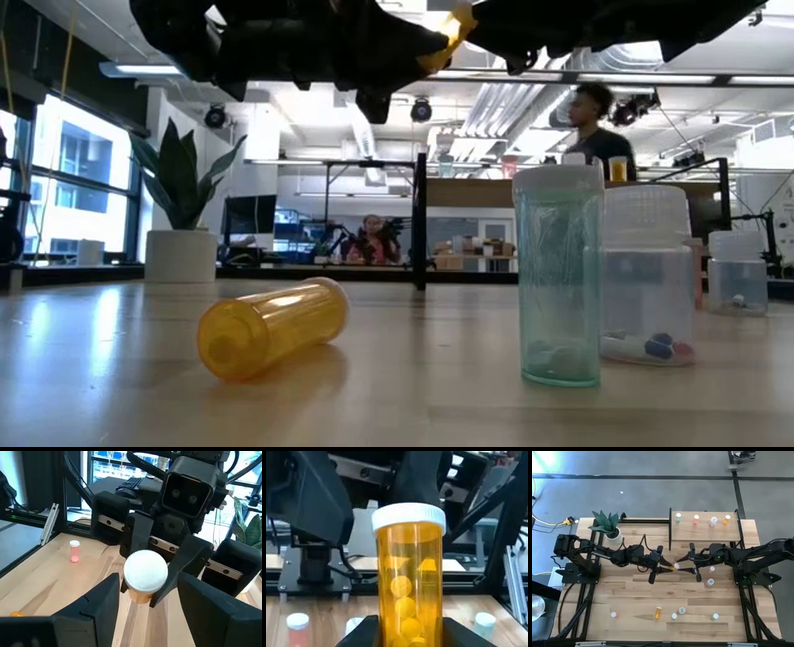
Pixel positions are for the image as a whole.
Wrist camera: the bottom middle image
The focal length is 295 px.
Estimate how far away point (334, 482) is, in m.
0.123
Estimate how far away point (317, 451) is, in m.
0.127
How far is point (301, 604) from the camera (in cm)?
50.2
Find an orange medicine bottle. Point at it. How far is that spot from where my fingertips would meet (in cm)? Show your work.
Where the fingertips would meet: pixel (414, 631), depth ≈ 11.0 cm
Orange medicine bottle: pixel (411, 604), depth ≈ 9.4 cm
Ahead = object depth - fingertip depth = 9.4 - 11.0 = -1.6 cm
Right of the fingertips ≈ -0.3 cm
Down from the fingertips ≈ -1.1 cm
Distance = sqrt(ahead^2 + right^2 + down^2) = sqrt((-1.6)^2 + (-0.3)^2 + (-1.1)^2) = 2.0 cm
